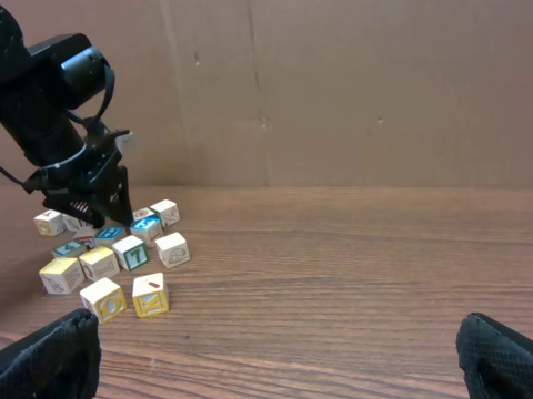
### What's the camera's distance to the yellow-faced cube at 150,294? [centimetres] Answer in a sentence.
It's 36.3cm away.

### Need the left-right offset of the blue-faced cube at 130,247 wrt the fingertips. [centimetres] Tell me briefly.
About 19.4cm to the left.

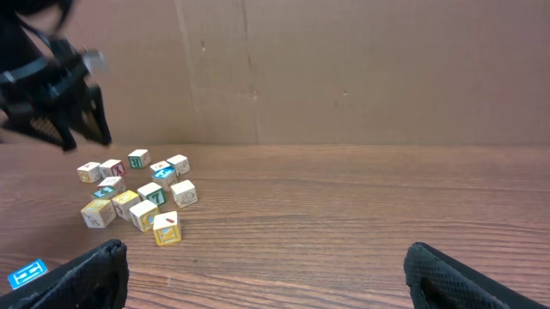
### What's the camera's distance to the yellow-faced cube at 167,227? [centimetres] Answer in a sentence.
It's 36.3cm away.

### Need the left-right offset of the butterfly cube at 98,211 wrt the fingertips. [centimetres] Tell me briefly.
About 25.6cm to the left.

